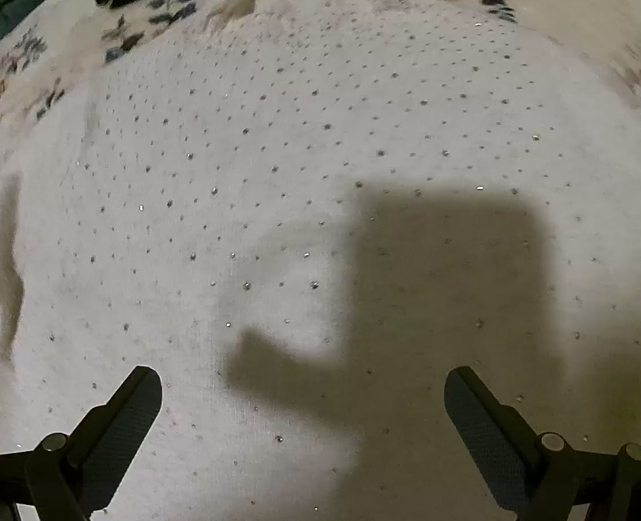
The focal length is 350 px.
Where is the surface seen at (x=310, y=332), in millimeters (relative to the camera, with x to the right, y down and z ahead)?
(-5, 37, 174)

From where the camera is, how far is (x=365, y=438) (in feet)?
0.521

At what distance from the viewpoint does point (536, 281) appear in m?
0.167

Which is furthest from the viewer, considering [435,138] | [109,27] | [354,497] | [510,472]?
[109,27]

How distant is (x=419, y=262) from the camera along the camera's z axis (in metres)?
0.177

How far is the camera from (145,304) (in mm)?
188

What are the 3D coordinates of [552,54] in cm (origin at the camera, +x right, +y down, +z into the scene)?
(19.5, -17.1, 19.7)

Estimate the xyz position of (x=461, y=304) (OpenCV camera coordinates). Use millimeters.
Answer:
(75, 23, 169)

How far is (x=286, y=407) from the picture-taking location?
16.7cm

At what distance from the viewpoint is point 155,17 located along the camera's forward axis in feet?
0.831

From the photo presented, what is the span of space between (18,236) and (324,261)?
0.271 metres

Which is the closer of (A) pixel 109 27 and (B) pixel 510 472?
(B) pixel 510 472

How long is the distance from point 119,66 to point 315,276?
0.273 metres

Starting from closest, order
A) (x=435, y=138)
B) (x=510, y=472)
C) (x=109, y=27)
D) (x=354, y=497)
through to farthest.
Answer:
(x=510, y=472) < (x=354, y=497) < (x=435, y=138) < (x=109, y=27)

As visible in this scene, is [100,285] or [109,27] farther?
[109,27]

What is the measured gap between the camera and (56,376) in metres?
0.185

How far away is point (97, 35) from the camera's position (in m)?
0.267

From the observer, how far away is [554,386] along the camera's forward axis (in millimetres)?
152

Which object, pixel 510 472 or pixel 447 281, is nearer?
pixel 510 472

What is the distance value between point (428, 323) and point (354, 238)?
6.0cm

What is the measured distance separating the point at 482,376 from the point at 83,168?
31.1cm

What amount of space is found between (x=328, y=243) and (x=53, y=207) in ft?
0.744

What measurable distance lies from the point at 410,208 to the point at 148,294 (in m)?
0.163
